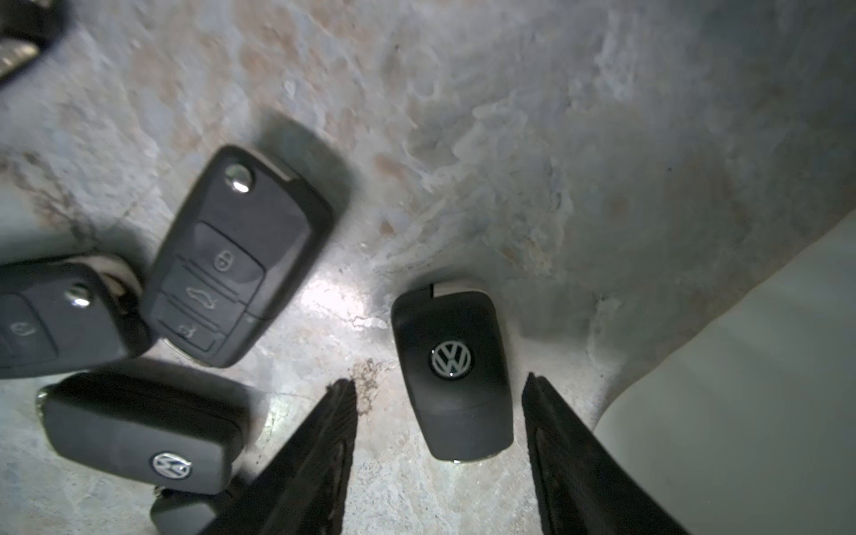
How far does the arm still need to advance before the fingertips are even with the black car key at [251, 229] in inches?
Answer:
0.7
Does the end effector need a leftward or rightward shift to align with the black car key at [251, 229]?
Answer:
left
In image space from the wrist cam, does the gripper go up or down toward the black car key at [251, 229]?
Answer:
up
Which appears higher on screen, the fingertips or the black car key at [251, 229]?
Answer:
the black car key at [251, 229]
